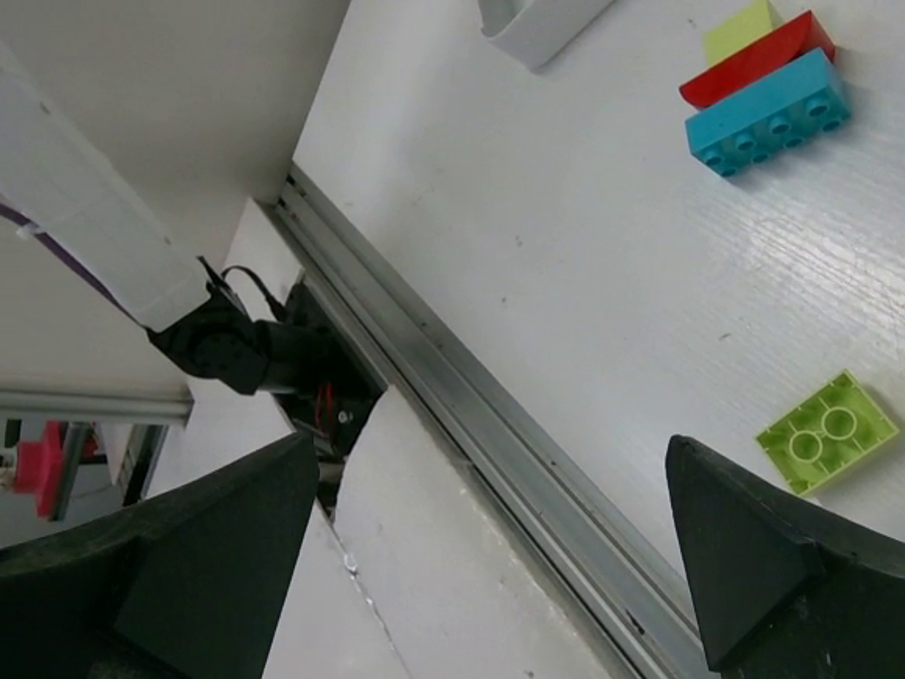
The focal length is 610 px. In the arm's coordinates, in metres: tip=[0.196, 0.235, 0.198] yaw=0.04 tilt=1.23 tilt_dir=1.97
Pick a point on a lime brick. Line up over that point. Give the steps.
Lime brick: pixel (826, 434)
Going straight down, the gripper lands at: (784, 473)
Error right in the image: about 0.027 m
Error up in the image: about 0.013 m
Image right, in the arm's axes = (cos(yaw), sin(yaw)) = (cos(0.04), sin(0.04)) = (0.999, 0.040)
Image up, in the arm's axes = (-sin(yaw), cos(yaw)) = (-0.040, 0.999)
Move = error right * image right + error up * image up = 0.027 * (0.999, 0.040) + 0.013 * (-0.040, 0.999) = (0.026, 0.014) m
Goal = tip + move = (0.196, 0.235) + (0.026, 0.014) = (0.222, 0.249) m
Length of the move = sqrt(0.026^2 + 0.014^2) = 0.030 m
Already lined up (within 0.02 m)? 0.030 >= 0.02, so no
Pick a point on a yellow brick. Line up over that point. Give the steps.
Yellow brick: pixel (740, 28)
Going straight down, the gripper lands at: (784, 473)
Error right in the image: about 0.014 m, ignoring height (the point only appears left of the landing spot because of the viewpoint)
Error up in the image: about 0.200 m
Image right, in the arm's axes = (cos(yaw), sin(yaw)) = (cos(0.04), sin(0.04)) = (0.999, 0.040)
Image up, in the arm's axes = (-sin(yaw), cos(yaw)) = (-0.040, 0.999)
Move = error right * image right + error up * image up = 0.014 * (0.999, 0.040) + 0.200 * (-0.040, 0.999) = (0.006, 0.200) m
Goal = tip + move = (0.196, 0.235) + (0.006, 0.200) = (0.202, 0.435) m
Length of the move = sqrt(0.006^2 + 0.200^2) = 0.200 m
Already lined up (within 0.02 m)? 0.200 >= 0.02, so no
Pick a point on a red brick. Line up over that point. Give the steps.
Red brick: pixel (754, 60)
Going straight down, the gripper lands at: (784, 473)
Error right in the image: about 0.018 m, ignoring height (the point only appears left of the landing spot because of the viewpoint)
Error up in the image: about 0.181 m
Image right, in the arm's axes = (cos(yaw), sin(yaw)) = (cos(0.04), sin(0.04)) = (0.999, 0.040)
Image up, in the arm's axes = (-sin(yaw), cos(yaw)) = (-0.040, 0.999)
Move = error right * image right + error up * image up = 0.018 * (0.999, 0.040) + 0.181 * (-0.040, 0.999) = (0.011, 0.182) m
Goal = tip + move = (0.196, 0.235) + (0.011, 0.182) = (0.207, 0.417) m
Length of the move = sqrt(0.011^2 + 0.182^2) = 0.182 m
Already lined up (within 0.02 m)? 0.182 >= 0.02, so no
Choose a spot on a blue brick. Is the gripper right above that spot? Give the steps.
Blue brick: pixel (768, 113)
Going straight down, the gripper lands at: (784, 473)
Error right in the image: about 0.021 m, ignoring height (the point only appears left of the landing spot because of the viewpoint)
Error up in the image: about 0.152 m
Image right, in the arm's axes = (cos(yaw), sin(yaw)) = (cos(0.04), sin(0.04)) = (0.999, 0.040)
Image up, in the arm's axes = (-sin(yaw), cos(yaw)) = (-0.040, 0.999)
Move = error right * image right + error up * image up = 0.021 * (0.999, 0.040) + 0.152 * (-0.040, 0.999) = (0.015, 0.153) m
Goal = tip + move = (0.196, 0.235) + (0.015, 0.153) = (0.211, 0.388) m
Length of the move = sqrt(0.015^2 + 0.153^2) = 0.154 m
Lined up (within 0.02 m)? 0.154 >= 0.02, so no
